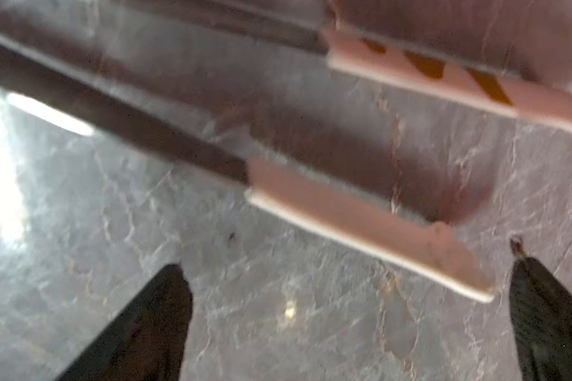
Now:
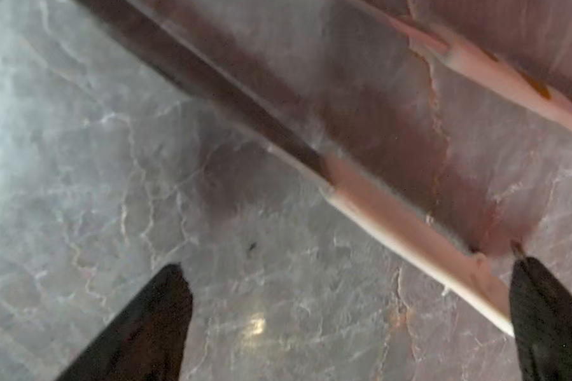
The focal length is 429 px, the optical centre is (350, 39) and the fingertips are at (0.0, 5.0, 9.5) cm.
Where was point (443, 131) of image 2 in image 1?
[391, 109]
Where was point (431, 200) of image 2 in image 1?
[394, 173]
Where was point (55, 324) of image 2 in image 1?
[65, 326]
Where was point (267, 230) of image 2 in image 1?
[241, 220]
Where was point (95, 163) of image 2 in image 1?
[69, 183]
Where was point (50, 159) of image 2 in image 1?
[29, 186]
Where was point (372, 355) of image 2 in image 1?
[370, 320]
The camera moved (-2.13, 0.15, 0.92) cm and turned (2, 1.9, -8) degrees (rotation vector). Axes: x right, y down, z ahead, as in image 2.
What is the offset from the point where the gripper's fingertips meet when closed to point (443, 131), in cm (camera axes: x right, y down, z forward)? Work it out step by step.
In image 1: (391, 109)
Lens distortion: small
With the camera's turn undone = (391, 109) rotated by (-2, -1.9, 8) degrees = (366, 128)
Disparity in x = 366 - 443 = -77 px
Pixels from centre = 366 - 350 = 16 px
Depth = (focal length × move right - pixels from centre × move ahead) / disparity = (429 × (-2.13) - 16 × 0.92) / (-77) = (-913.77 - 14.72) / (-77) = -928.49 / (-77) = 12.1 cm
Right of the camera ≈ 2.6 cm
Down from the camera ≈ 2.4 cm
From the fingertips = (right, down, depth) - fingertips = (2.6, 2.4, 12.1) - (0.0, 5.0, 9.5) = (2.6, -2.6, 2.6) cm
Would closing now pinch that exact spot? no
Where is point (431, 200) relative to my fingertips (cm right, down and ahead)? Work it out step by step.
In image 1: (394, 173)
Lens distortion: small
With the camera's turn undone = (394, 173) rotated by (-2, -1.9, 8) degrees = (360, 193)
Disparity in x = 360 - 431 = -71 px
Pixels from centre = 360 - 350 = 10 px
Depth = (focal length × move right - pixels from centre × move ahead) / disparity = (429 × (-2.13) - 10 × 0.92) / (-71) = (-913.77 - 9.2) / (-71) = -922.97 / (-71) = 13.0 cm
Right of the camera ≈ 2.5 cm
Down from the camera ≈ 4.6 cm
From the fingertips = (right, down, depth) - fingertips = (2.5, 4.6, 13.0) - (0.0, 5.0, 9.5) = (2.5, -0.4, 3.5) cm
Would closing now pinch that exact spot? no
